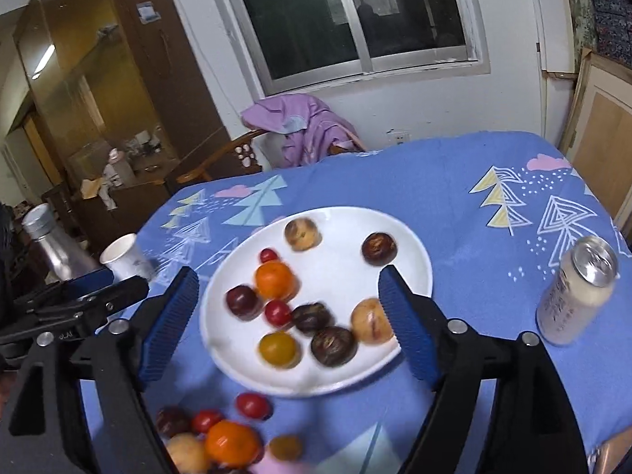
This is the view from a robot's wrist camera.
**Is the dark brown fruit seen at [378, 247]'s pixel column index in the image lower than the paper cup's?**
no

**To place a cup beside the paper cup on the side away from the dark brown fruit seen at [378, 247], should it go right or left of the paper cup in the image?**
left

